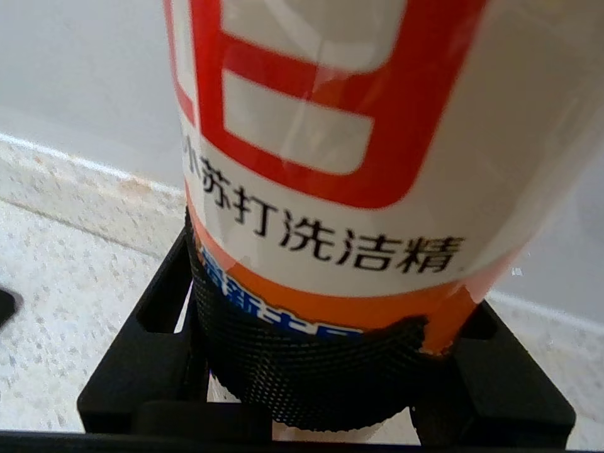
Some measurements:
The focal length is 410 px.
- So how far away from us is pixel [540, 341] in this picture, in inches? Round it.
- roughly 9 inches
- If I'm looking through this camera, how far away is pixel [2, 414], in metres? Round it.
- roughly 0.17 metres
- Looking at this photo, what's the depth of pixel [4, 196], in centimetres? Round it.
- roughly 25 centimetres
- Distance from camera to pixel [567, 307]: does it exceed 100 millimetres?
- yes
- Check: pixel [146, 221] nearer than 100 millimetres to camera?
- no
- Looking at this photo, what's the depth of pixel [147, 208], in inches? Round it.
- roughly 10 inches
